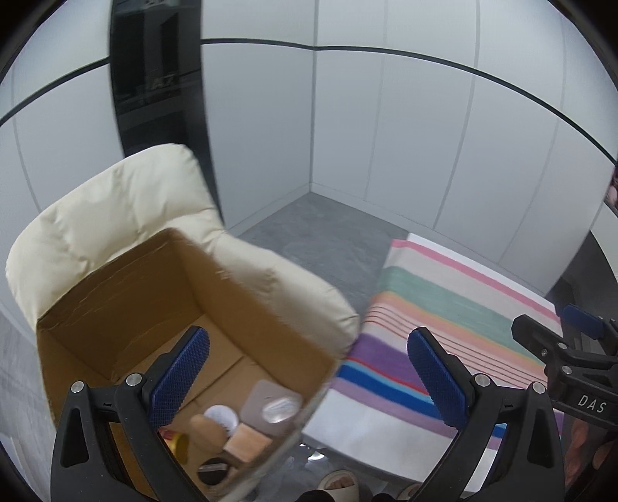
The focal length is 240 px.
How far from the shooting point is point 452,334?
0.38 meters

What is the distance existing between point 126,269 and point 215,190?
85.5cm

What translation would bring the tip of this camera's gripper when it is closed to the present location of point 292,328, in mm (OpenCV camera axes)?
(-13, 26, 75)

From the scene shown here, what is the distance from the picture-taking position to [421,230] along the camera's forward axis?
132.4 centimetres

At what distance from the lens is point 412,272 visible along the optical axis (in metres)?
0.50

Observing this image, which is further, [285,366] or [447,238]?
[447,238]

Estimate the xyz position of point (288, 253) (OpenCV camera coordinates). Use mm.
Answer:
(-96, -40, 1217)

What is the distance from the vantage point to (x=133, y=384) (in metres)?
0.06

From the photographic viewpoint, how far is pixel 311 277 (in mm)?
384

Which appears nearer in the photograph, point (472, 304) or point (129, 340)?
point (129, 340)

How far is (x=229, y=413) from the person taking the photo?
11.58 inches

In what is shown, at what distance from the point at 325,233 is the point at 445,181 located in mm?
744

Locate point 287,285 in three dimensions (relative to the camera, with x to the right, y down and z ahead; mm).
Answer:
(-32, 41, 386)

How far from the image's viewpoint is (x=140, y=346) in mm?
343

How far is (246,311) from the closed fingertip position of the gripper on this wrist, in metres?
0.15

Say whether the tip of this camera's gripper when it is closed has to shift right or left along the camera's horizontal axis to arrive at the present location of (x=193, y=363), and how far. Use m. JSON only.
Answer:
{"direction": "left", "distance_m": 0.049}

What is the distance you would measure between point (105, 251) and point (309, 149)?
54.46 inches

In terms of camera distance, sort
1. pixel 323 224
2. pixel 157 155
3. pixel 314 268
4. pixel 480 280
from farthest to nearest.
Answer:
1. pixel 323 224
2. pixel 314 268
3. pixel 480 280
4. pixel 157 155

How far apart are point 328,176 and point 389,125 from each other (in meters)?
0.57

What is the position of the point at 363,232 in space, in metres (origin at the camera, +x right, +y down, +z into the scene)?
(0.326, -0.165, 1.357)

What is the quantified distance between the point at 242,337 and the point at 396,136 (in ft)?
4.04

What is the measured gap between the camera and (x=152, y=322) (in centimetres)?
35.3

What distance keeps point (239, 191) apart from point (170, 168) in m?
0.78

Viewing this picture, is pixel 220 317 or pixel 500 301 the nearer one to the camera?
pixel 220 317

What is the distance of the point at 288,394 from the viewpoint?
0.32m

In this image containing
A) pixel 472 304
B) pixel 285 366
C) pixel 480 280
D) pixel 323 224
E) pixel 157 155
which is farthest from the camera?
pixel 323 224

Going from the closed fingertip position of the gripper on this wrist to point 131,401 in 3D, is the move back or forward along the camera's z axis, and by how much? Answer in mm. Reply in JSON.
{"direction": "back", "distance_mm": 81}
